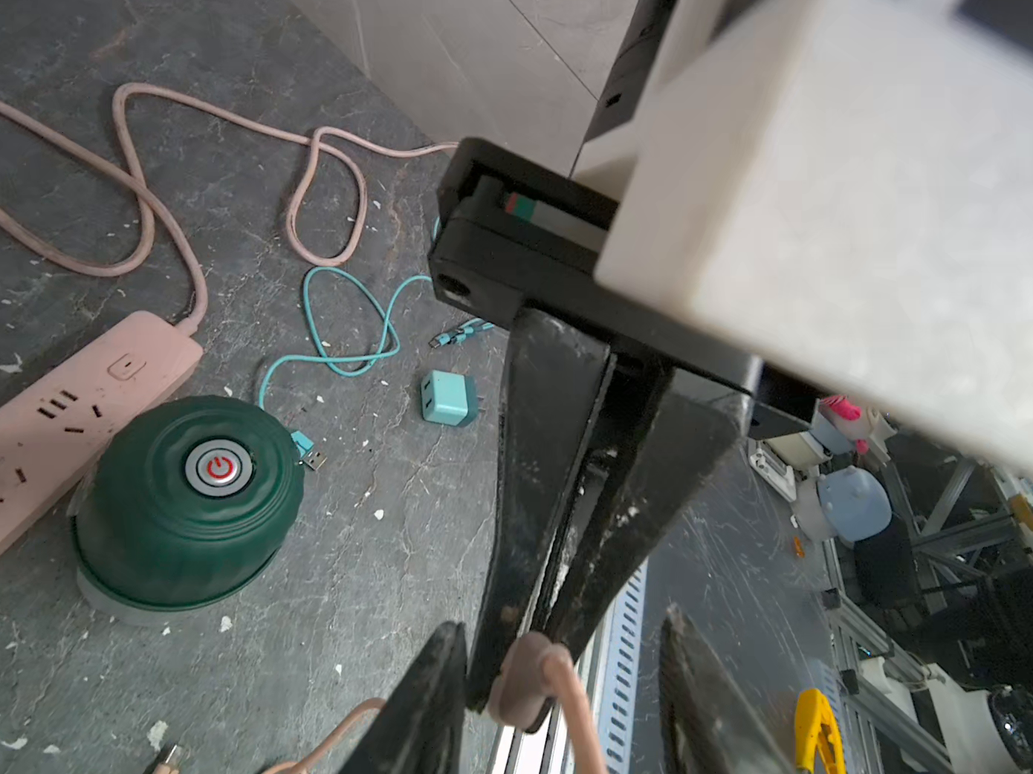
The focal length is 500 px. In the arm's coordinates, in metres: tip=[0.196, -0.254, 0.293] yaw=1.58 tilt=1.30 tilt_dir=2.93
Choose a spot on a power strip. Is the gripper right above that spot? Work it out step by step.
Power strip: pixel (5, 451)
Spot straight below the gripper: (558, 652)
Offset right in the picture ≈ -0.153 m
Offset up in the picture ≈ 0.111 m
Picture right, in the arm's axes = (cos(yaw), sin(yaw)) = (cos(1.58), sin(1.58)) = (-0.009, 1.000)
Picture up, in the arm's axes = (-sin(yaw), cos(yaw)) = (-1.000, -0.009)
Move = offset right × picture right + offset up × picture up = -0.153 × (-0.009, 1.000) + 0.111 × (-1.000, -0.009) = (-0.110, -0.154) m
Goal = tip + move = (0.196, -0.254) + (-0.110, -0.154) = (0.086, -0.408) m
Length of the move = √((-0.110)² + (-0.154)²) = 0.189 m
Lined up (within 0.02 m)? 0.189 ≥ 0.02, so no
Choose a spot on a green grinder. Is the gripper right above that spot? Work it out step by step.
Green grinder: pixel (189, 506)
Spot straight below the gripper: (558, 652)
Offset right in the picture ≈ -0.070 m
Offset up in the picture ≈ 0.077 m
Picture right, in the arm's axes = (cos(yaw), sin(yaw)) = (cos(1.58), sin(1.58)) = (-0.009, 1.000)
Picture up, in the arm's axes = (-sin(yaw), cos(yaw)) = (-1.000, -0.009)
Move = offset right × picture right + offset up × picture up = -0.070 × (-0.009, 1.000) + 0.077 × (-1.000, -0.009) = (-0.076, -0.071) m
Goal = tip + move = (0.196, -0.254) + (-0.076, -0.071) = (0.120, -0.325) m
Length of the move = √((-0.076)² + (-0.071)²) = 0.104 m
Lined up (within 0.02 m)? 0.104 ≥ 0.02, so no
